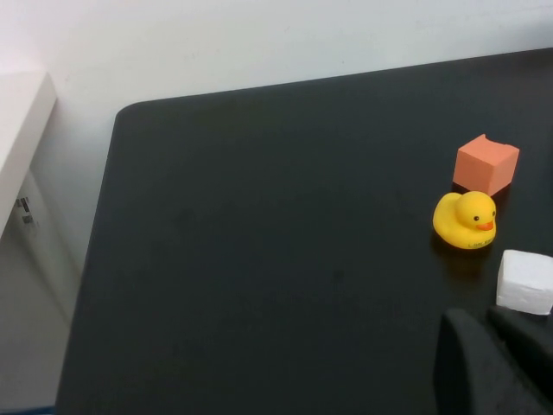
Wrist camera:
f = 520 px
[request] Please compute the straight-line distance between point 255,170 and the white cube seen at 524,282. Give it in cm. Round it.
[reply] 27 cm
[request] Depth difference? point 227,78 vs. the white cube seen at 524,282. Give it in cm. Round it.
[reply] 30 cm
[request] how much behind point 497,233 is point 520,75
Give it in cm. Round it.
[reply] 21 cm
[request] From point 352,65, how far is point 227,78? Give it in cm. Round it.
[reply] 16 cm
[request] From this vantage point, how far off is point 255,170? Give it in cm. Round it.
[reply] 54 cm
